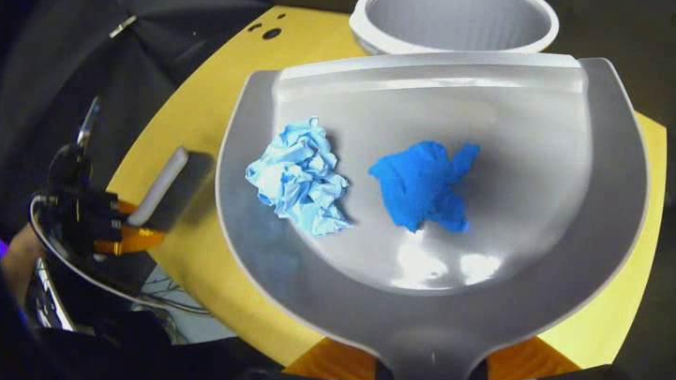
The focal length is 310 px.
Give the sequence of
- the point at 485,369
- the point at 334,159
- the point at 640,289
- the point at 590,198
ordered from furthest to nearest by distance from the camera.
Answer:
the point at 640,289
the point at 334,159
the point at 590,198
the point at 485,369

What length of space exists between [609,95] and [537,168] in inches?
2.46

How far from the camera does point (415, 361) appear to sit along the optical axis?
0.088 metres

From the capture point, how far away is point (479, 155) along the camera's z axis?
131mm

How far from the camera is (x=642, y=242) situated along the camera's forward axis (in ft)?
0.825

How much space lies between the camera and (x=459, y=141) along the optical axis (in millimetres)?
136

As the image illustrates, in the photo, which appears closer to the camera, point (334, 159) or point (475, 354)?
point (475, 354)

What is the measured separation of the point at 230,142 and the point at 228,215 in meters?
0.044

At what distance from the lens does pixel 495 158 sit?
12.8 cm

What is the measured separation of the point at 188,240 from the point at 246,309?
17.4 centimetres

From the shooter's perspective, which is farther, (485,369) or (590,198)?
(590,198)

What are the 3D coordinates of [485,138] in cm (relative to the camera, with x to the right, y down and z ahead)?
(7.1, -2.9, 13.2)

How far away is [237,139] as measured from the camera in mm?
155

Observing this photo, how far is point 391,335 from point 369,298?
2.8 cm

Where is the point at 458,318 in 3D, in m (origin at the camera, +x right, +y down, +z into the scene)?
(0.045, 0.062, 0.106)

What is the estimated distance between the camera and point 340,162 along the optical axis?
0.519 ft

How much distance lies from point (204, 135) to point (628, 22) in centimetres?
72.1

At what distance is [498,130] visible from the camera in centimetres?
13.0

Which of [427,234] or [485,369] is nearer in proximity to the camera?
[485,369]

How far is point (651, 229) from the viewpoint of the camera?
0.251 meters

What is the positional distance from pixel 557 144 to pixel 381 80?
0.103 metres

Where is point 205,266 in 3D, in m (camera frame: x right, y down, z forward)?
(-0.230, 0.141, 0.454)

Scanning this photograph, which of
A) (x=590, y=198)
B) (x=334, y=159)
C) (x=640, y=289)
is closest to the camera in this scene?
(x=590, y=198)
